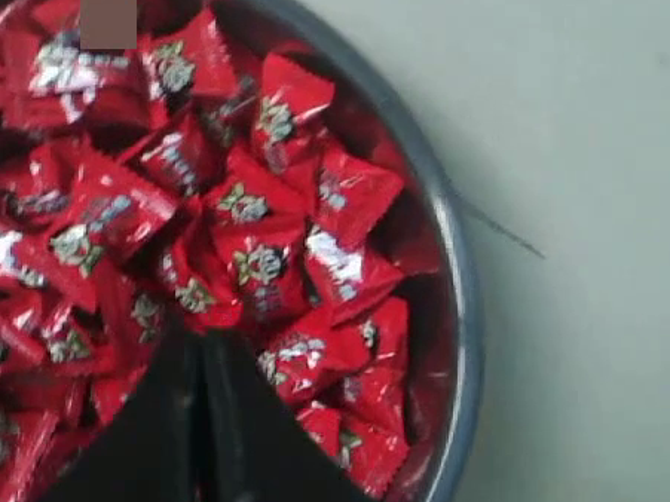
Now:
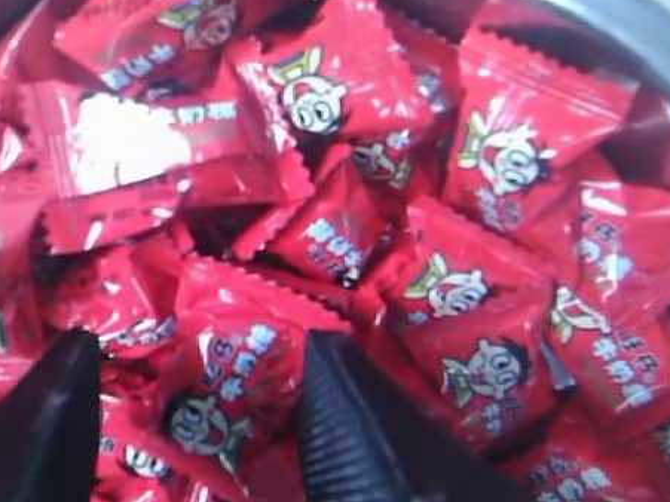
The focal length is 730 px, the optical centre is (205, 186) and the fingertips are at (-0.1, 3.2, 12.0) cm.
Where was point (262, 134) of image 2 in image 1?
[142, 84]
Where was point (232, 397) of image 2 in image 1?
[95, 231]
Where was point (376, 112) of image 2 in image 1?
[211, 86]
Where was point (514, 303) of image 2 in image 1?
[281, 223]
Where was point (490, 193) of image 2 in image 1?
[268, 144]
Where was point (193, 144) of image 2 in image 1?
[100, 76]
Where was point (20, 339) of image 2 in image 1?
out of view
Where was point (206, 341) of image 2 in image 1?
[86, 199]
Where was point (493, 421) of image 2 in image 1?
[262, 301]
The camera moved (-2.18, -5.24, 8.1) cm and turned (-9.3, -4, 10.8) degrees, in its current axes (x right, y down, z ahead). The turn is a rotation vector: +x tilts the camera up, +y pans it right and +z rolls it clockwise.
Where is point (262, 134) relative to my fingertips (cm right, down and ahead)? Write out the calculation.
Match in image 1: (142, 84)
Lens distortion: small
Corrected for the turn = (142, 84) rotated by (9.3, 4, -10.8) degrees = (162, -30)
Shift in y = -30 - 134 = -164 px
Pixels from centre = -30 - 186 = -216 px
Depth = (focal length * move down - pixels from centre * move ahead) / shift = (730 * (-5.24) - (-216) * 8.1) / (-164) = (-3825.2 - (-1749.6)) / (-164) = -2075.6 / (-164) = 12.7 cm
Right of the camera = (x - centre x) * depth / focal length = (262 - 205) * 12.7 / 730 = 1.0 cm
Down from the camera = (y - centre y) * depth / focal length = (134 - 186) * 12.7 / 730 = -0.9 cm
Offset = (right, down, depth) - fingertips = (1.0, -0.9, 12.7) - (-0.1, 3.2, 12.0) = (1.1, -4.1, 0.7) cm
If I closed now, would that point be between the fingertips? no
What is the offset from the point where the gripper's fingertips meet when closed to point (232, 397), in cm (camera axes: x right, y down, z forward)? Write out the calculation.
Match in image 1: (95, 231)
Lens distortion: small
Corrected for the turn = (95, 231) rotated by (9.3, 4, -10.8) degrees = (146, 128)
Shift in y = 128 - 397 = -269 px
Pixels from centre = 128 - 186 = -58 px
Depth = (focal length * move down - pixels from centre * move ahead) / shift = (730 * (-5.24) - (-58) * 8.1) / (-269) = (-3825.2 - (-469.8)) / (-269) = -3355.4 / (-269) = 12.5 cm
Right of the camera = (x - centre x) * depth / focal length = (232 - 205) * 12.5 / 730 = 0.5 cm
Down from the camera = (y - centre y) * depth / focal length = (397 - 186) * 12.5 / 730 = 3.6 cm
Offset = (right, down, depth) - fingertips = (0.5, 3.6, 12.5) - (-0.1, 3.2, 12.0) = (0.6, 0.4, 0.5) cm
If I closed now, would that point be between the fingertips? yes
